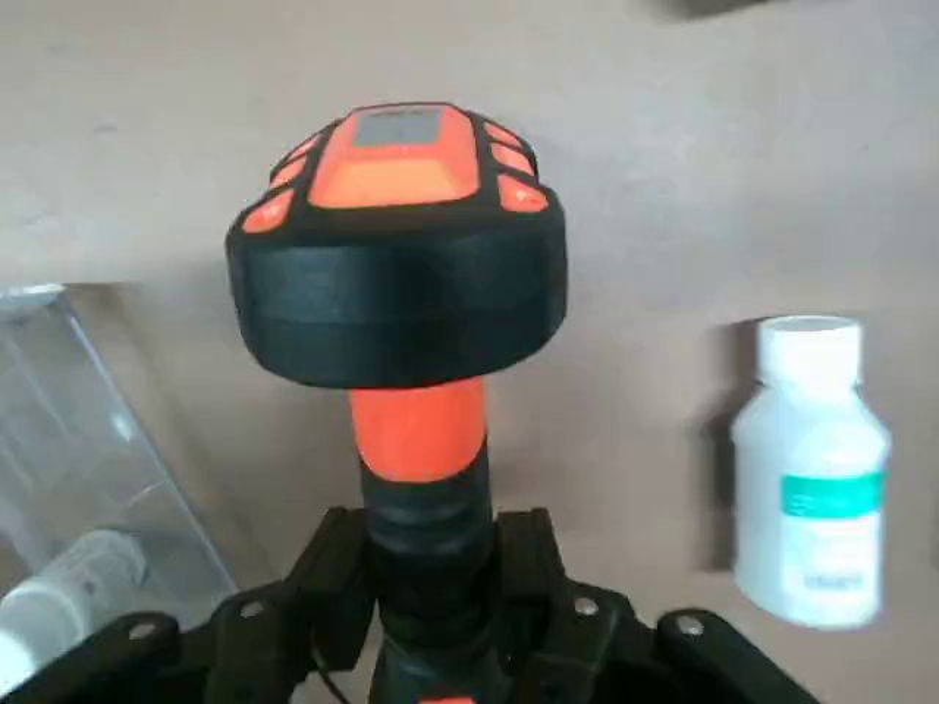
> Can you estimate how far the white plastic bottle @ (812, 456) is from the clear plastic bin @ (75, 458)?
26.8 cm.
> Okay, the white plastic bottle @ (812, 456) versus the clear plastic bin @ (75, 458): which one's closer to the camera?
The white plastic bottle.
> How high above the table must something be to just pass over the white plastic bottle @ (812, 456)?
4.3 cm.
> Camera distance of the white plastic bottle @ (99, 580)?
20.7 cm.
